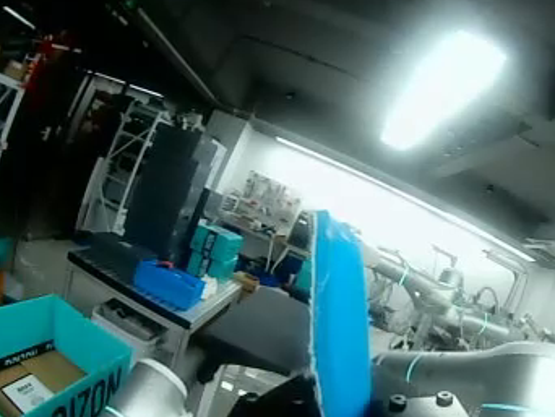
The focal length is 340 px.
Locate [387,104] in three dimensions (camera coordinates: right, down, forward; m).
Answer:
(1.270, -1.279, 3.862)

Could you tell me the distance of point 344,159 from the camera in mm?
5256

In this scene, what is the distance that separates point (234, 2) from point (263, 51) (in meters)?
0.98

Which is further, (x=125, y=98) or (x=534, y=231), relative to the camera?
(x=534, y=231)

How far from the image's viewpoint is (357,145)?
518.0 centimetres

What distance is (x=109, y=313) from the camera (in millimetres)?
1508

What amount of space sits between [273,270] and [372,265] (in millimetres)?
4222

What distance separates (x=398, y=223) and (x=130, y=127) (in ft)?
13.74

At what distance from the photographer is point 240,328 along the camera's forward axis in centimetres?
145.6

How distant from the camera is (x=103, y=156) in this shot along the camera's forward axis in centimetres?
359.9

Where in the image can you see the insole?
(339, 370)

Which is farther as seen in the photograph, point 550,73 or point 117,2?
point 117,2

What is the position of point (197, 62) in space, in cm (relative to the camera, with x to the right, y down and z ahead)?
(-111.5, -187.5, 409.9)

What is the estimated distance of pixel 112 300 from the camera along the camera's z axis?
5.237 ft

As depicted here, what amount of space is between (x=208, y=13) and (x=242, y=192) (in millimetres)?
3152

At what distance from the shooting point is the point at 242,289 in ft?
7.17

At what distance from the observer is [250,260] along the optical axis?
5628 millimetres
